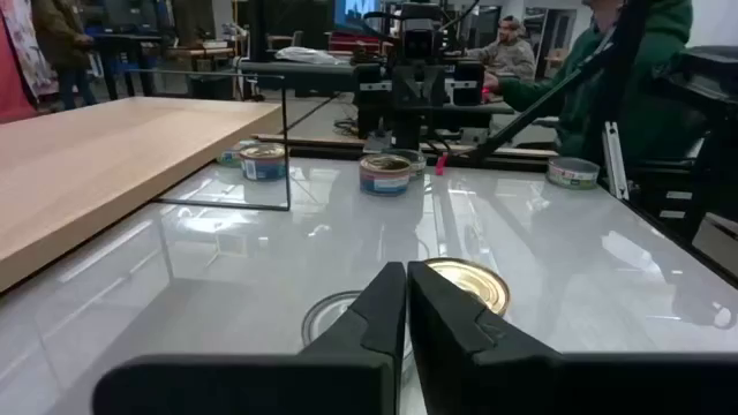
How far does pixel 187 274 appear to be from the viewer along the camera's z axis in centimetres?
38.2

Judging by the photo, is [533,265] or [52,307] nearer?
[52,307]

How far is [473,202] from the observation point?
0.577 m

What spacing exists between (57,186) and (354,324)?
0.221m

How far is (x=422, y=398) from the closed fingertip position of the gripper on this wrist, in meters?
0.190

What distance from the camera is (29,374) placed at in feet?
0.877

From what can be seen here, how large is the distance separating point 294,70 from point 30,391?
0.962 metres

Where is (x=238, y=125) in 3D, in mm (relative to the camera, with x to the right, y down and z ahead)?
(-127, -82, 353)

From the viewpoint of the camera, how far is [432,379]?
0.256ft

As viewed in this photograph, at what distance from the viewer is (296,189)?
0.597 m

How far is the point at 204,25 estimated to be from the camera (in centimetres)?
413.4

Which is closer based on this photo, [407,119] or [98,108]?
[98,108]

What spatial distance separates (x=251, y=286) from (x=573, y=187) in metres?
0.557

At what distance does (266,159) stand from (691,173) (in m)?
0.784

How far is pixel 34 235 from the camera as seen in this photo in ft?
0.521

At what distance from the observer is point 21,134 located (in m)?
0.295

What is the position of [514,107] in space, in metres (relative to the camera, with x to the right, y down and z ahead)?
(0.401, -0.292, 1.047)

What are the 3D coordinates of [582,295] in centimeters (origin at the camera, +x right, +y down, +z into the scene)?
(21.3, 8.5, 37.5)

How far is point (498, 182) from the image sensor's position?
2.169 ft

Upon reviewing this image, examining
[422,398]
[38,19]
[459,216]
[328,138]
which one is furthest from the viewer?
[38,19]

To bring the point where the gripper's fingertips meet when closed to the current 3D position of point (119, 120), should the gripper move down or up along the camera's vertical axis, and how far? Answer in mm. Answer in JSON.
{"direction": "up", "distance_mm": 106}

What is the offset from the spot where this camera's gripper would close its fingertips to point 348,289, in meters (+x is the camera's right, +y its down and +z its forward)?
(-0.033, 0.058, 0.260)

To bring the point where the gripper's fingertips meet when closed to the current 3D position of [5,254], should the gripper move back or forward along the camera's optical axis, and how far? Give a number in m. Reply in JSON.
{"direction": "forward", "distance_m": 0.041}

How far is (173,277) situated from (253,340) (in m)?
0.132

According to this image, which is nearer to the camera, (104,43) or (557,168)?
(557,168)

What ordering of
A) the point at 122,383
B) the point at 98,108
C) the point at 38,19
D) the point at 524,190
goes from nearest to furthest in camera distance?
the point at 122,383 → the point at 98,108 → the point at 524,190 → the point at 38,19

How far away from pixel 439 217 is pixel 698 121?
0.603 metres
